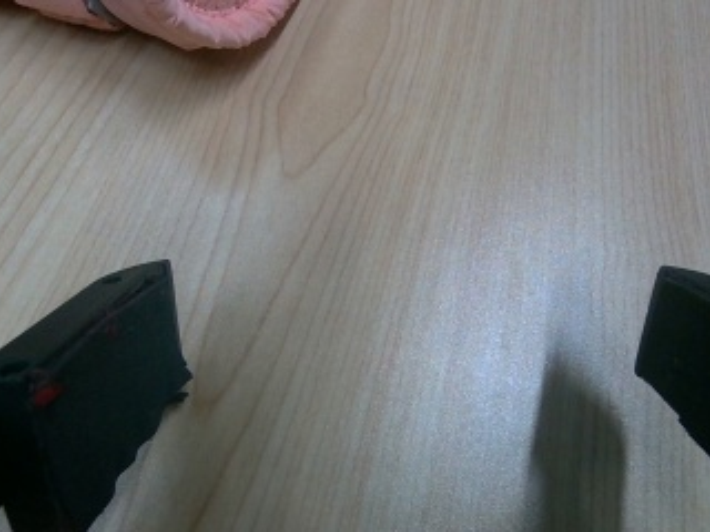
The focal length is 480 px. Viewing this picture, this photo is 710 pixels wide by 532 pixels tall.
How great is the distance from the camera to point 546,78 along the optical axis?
0.143 m

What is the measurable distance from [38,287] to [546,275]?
0.376ft

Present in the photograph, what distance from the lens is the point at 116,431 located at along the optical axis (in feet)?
0.229

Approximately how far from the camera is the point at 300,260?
11.1cm

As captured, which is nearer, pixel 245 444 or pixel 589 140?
pixel 245 444

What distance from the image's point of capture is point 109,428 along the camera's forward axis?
0.224ft

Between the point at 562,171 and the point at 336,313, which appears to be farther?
the point at 562,171

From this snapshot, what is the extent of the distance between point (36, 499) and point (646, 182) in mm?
146

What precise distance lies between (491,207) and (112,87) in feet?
0.352

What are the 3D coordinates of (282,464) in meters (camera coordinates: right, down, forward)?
(-0.014, 0.038, 0.091)

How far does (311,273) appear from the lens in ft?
0.360

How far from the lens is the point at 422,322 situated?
0.347 feet

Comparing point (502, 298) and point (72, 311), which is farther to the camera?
point (502, 298)

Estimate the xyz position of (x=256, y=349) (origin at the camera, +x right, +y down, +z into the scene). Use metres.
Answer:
(-0.021, 0.017, 0.101)

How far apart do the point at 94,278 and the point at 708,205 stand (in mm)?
154

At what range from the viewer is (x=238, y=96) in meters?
0.133

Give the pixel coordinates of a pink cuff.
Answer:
(183, 18)

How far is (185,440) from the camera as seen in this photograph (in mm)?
92
